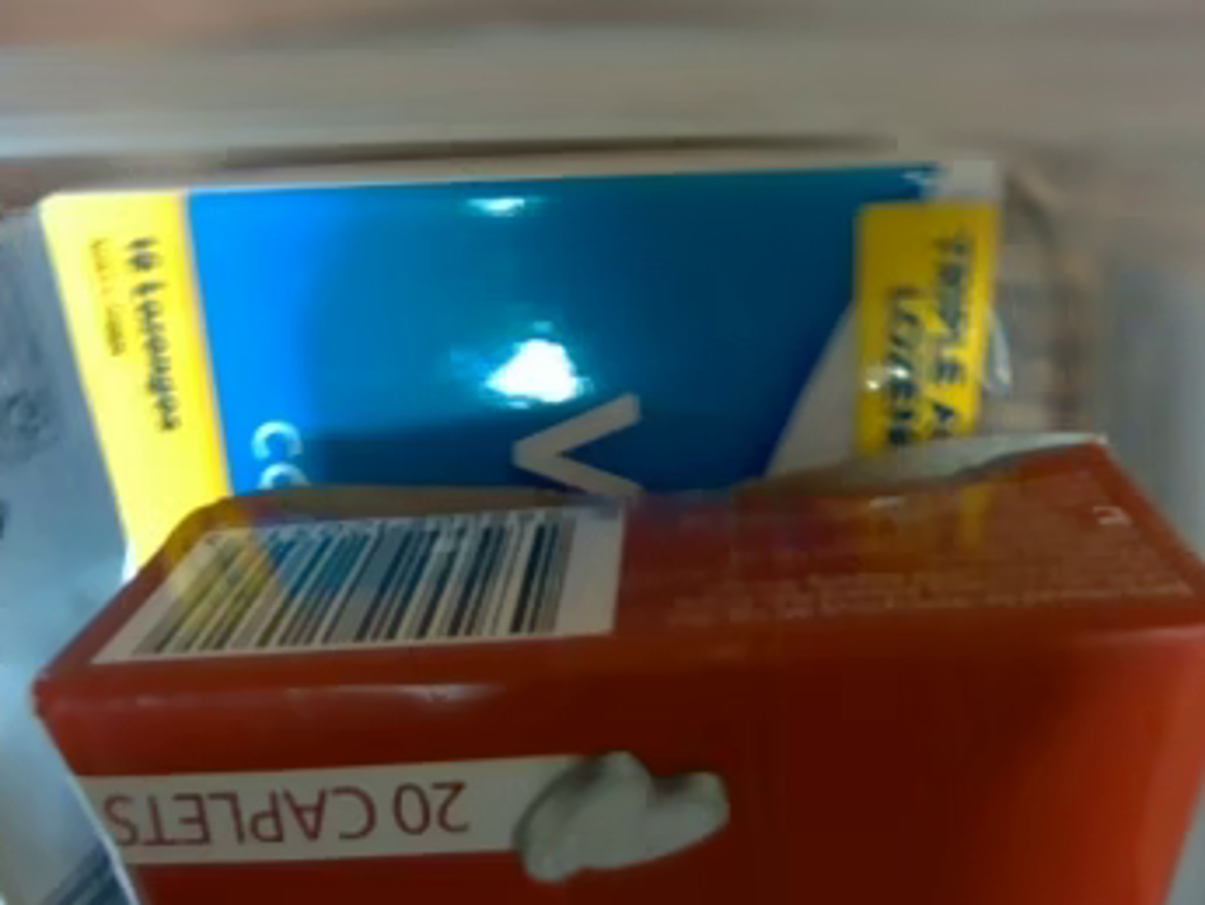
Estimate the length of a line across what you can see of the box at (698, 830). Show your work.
Physical size ≈ 6.0 cm
Endpoints: (130, 865), (1193, 801)
Size in pixels = √((1193 - 130)² + (865 - 801)²) = 1065 px
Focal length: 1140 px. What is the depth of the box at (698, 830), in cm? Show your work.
Distance from the camera = focal length × physical size / size in pixels = 1140 × 6.0 / 1065 = 6.4 cm
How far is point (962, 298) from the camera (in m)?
0.097
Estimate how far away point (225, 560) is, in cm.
7.2
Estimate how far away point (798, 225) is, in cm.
9.5
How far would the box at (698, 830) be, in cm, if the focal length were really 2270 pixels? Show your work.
Distance from the camera = focal length × physical size / size in pixels = 2270 × 6.0 / 1065 = 12.8 cm
